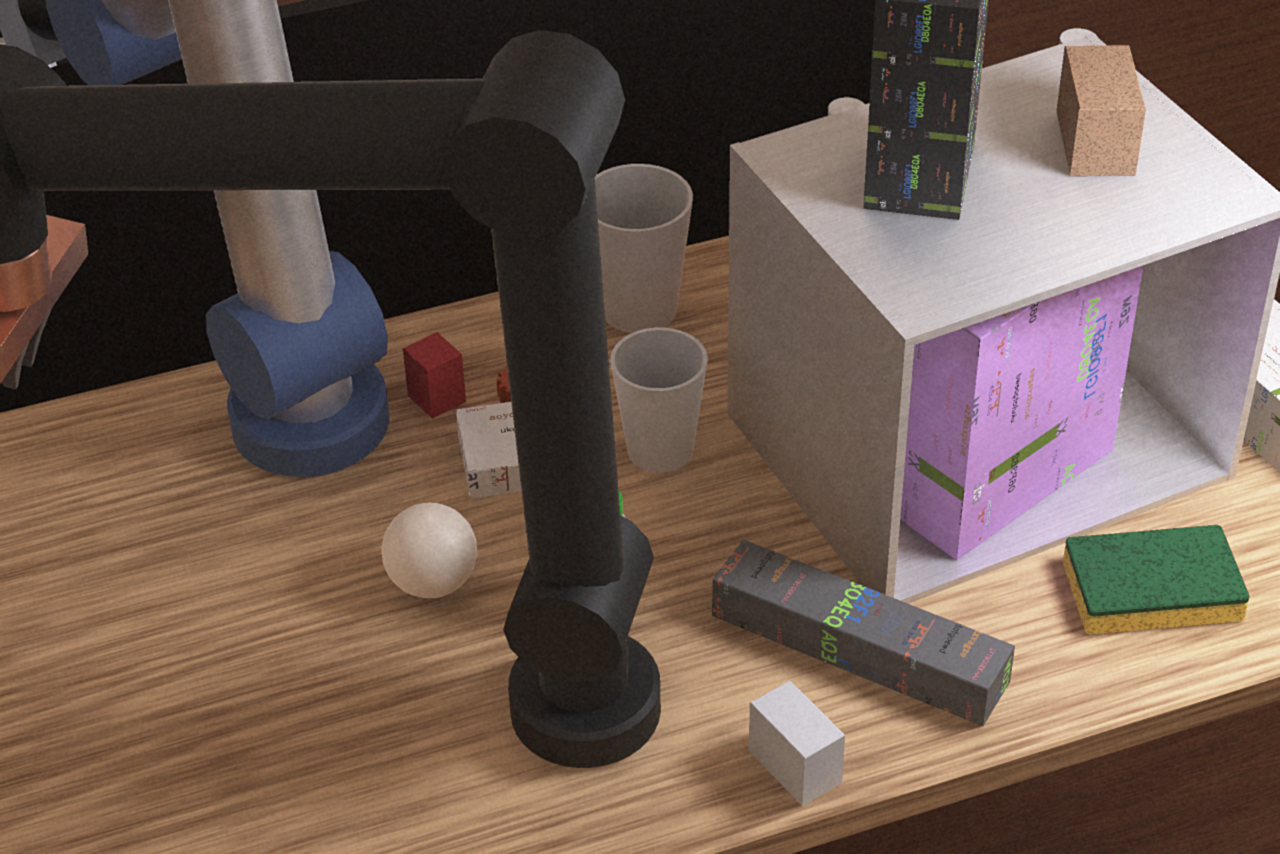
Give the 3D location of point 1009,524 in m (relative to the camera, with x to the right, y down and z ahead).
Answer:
(0.266, 0.070, 1.669)

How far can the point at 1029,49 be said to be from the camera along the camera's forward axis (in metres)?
3.653

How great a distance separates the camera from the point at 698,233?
231.7 cm

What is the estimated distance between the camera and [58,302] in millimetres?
2100

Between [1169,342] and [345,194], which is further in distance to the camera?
[345,194]

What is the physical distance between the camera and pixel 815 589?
1.583 metres

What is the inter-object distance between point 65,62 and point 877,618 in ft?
2.843

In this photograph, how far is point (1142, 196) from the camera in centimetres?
155.2

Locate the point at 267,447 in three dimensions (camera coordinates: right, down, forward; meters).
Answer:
(-0.275, 0.015, 1.710)

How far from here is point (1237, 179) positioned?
61.59 inches

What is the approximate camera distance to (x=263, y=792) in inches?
59.44

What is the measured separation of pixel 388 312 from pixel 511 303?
0.967 m

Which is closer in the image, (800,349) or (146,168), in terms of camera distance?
(146,168)

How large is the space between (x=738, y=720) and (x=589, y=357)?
34.3 cm

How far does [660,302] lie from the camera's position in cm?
182.4

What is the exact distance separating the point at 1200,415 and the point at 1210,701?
0.249m

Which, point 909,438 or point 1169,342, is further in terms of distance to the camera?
point 1169,342
